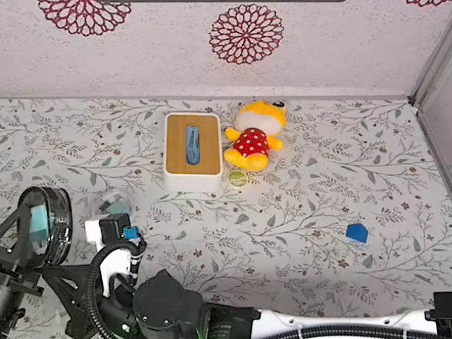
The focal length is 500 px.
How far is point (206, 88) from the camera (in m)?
1.264
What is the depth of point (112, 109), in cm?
121.8
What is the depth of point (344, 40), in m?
1.165
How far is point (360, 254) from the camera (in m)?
0.977
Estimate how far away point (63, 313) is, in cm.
90.1
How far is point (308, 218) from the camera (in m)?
1.032
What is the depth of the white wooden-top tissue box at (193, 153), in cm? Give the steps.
Actual size ≈ 12.8 cm
Endpoints: (163, 153), (223, 153)
Apparent size = 223 − 163 = 60 px
Depth = focal length × actual size ÷ apparent size = 500 × 12.8 ÷ 60 = 106.7 cm
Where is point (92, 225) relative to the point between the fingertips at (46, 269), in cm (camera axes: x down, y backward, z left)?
-6.6, 6.1, -6.8
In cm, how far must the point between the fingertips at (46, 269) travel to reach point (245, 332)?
26.8
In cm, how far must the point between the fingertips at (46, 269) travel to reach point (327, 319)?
35.0
